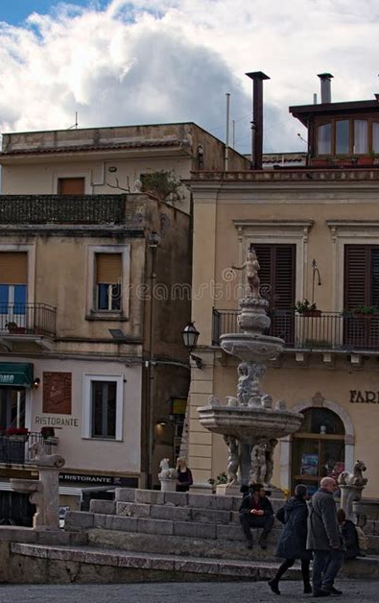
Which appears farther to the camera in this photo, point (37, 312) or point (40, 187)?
point (40, 187)

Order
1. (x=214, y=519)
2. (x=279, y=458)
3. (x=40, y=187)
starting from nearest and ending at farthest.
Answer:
(x=214, y=519) < (x=279, y=458) < (x=40, y=187)

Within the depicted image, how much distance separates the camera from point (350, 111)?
44955 mm

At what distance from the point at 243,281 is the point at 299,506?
1989 centimetres

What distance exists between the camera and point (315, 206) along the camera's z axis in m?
38.8

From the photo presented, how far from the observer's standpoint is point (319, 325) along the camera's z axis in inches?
1508

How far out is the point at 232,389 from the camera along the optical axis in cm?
3865

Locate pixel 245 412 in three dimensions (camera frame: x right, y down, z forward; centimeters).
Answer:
(95, 190, 2549)

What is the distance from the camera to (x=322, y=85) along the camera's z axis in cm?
4866

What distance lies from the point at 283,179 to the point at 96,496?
9682 mm

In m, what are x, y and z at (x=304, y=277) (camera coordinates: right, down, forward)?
(3.00, -0.64, 38.68)

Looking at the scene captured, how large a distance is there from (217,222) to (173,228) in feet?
10.2

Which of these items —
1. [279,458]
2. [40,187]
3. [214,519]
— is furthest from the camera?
[40,187]

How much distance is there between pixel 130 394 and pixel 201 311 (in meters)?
3.06

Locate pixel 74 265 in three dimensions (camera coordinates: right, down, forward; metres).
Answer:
(-3.16, -0.99, 40.87)

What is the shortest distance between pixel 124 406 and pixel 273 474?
483 cm

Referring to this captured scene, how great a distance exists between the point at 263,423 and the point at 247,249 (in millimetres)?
14010

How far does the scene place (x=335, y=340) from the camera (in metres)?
38.1

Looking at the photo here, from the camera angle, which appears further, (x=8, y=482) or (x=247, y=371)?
(x=8, y=482)

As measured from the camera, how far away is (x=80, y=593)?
1897 cm

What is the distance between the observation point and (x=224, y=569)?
21312 mm

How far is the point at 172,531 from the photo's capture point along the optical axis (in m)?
23.7

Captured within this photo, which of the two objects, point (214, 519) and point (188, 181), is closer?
point (214, 519)
